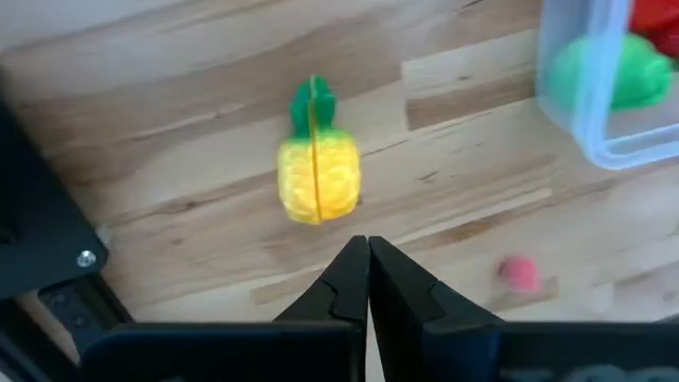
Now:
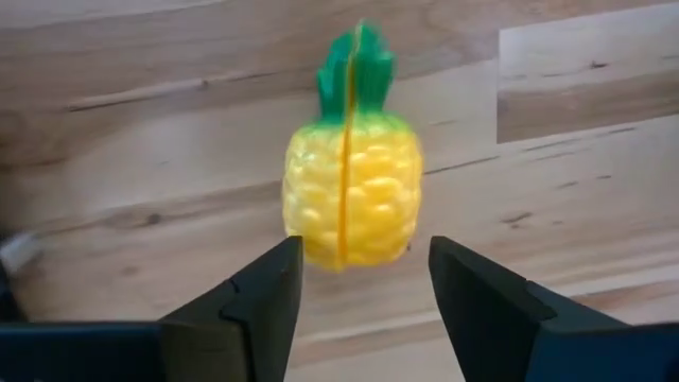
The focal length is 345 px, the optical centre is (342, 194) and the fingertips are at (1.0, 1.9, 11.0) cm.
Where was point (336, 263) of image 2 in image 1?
[316, 219]
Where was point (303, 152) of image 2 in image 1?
[289, 157]
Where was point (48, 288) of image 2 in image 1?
[120, 261]
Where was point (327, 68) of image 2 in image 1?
[295, 103]
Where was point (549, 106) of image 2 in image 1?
[437, 105]
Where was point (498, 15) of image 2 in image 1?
[399, 54]
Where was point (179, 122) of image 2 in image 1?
[204, 141]
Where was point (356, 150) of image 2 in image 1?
[320, 153]
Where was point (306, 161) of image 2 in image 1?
[291, 163]
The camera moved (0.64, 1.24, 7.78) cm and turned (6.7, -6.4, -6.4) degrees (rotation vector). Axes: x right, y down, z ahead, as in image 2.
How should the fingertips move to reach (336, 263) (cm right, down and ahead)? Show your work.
Same point in image 1: (316, 219)
Lens distortion: small, but the point shifts too little to triangulate reliably
Depth: about 11.4 cm
Right of the camera = (x - centre x) * depth / focal length = (336 - 342) * 11.4 / 345 = -0.2 cm
Down from the camera = (y - centre y) * depth / focal length = (263 - 194) * 11.4 / 345 = 2.3 cm
From the fingertips = (right, down, depth) - fingertips = (-0.2, 2.3, 11.4) - (1.0, 1.9, 11.0) = (-1.2, 0.4, 0.4) cm
Would the fingertips close on that exact spot? yes
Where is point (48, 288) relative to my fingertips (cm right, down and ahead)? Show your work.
Same point in image 1: (120, 261)
Lens distortion: small
Corrected for the turn = (120, 261) rotated by (-6.7, 6.4, 6.4) degrees = (158, 276)
Shift in x = 158 - 48 = 110 px
Pixels from centre = 158 - 342 = -184 px
Depth = (focal length * move right - pixels from centre * move ahead) / shift = (345 * 0.64 - (-184) * 7.78) / 110 = (220.8 - (-1431.52)) / 110 = 1652.32 / 110 = 15.0 cm
Right of the camera: about -13.0 cm
Down from the camera: about 4.1 cm
From the fingertips = (right, down, depth) - fingertips = (-13.0, 4.1, 15.0) - (1.0, 1.9, 11.0) = (-14.0, 2.2, 4.0) cm
Would the fingertips close on that exact spot? no
